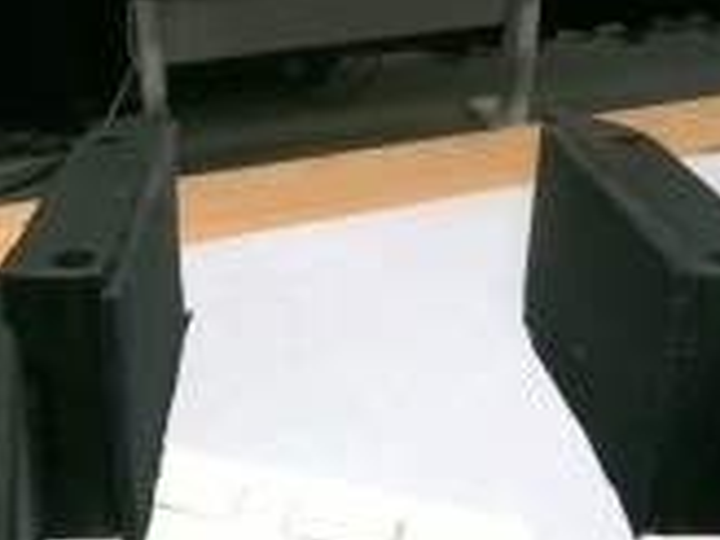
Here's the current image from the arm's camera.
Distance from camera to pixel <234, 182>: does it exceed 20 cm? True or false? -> true
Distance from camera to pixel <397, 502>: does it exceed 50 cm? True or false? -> false
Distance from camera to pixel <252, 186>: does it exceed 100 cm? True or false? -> false
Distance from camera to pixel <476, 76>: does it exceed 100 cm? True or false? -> true
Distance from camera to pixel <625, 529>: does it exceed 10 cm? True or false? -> true
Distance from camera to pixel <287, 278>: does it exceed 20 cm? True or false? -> true
